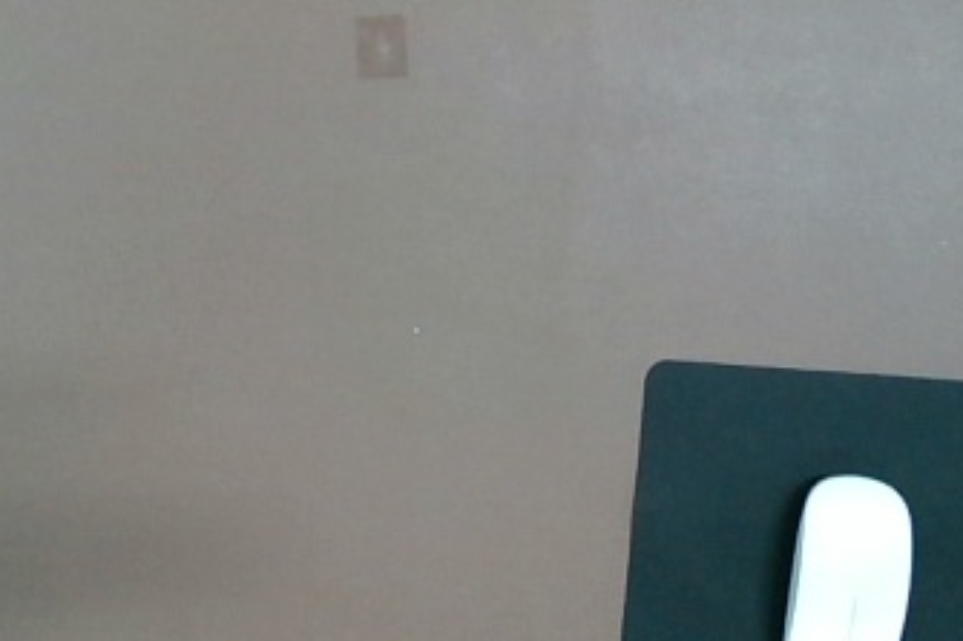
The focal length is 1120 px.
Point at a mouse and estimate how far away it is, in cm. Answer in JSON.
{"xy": [849, 579], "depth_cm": 55.0}
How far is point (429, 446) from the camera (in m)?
0.543
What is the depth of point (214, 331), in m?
0.529
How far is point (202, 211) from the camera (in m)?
0.524
